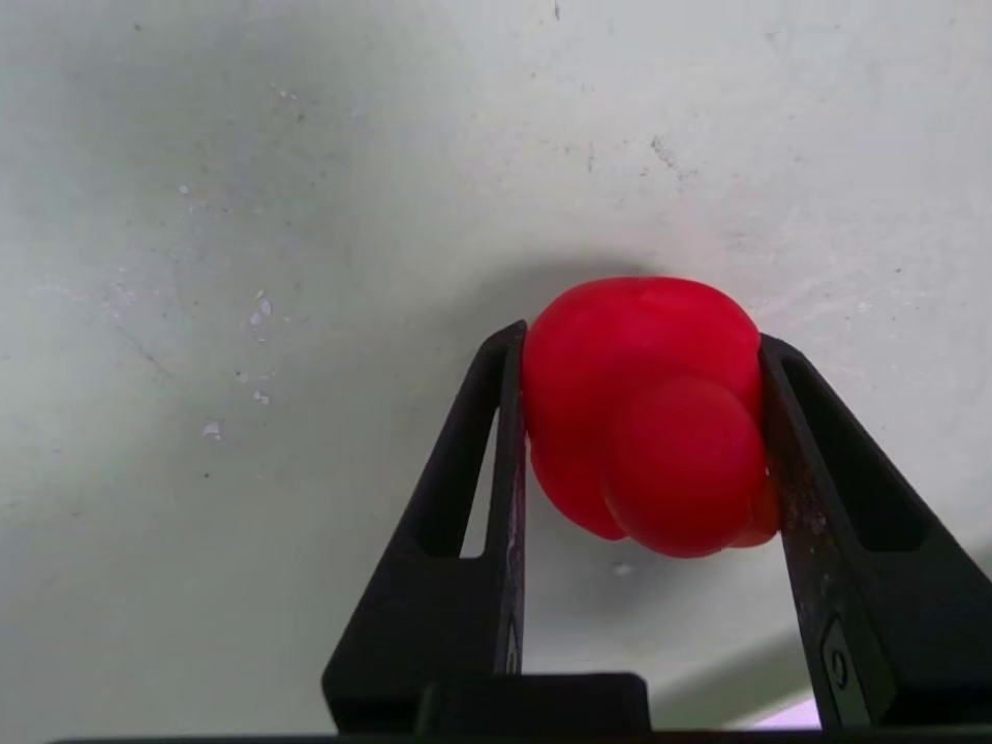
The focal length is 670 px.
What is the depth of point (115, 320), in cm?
13.3
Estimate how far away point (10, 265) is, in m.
0.131
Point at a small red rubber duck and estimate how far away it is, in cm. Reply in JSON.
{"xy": [642, 344], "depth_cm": 12.5}
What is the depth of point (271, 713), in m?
0.149
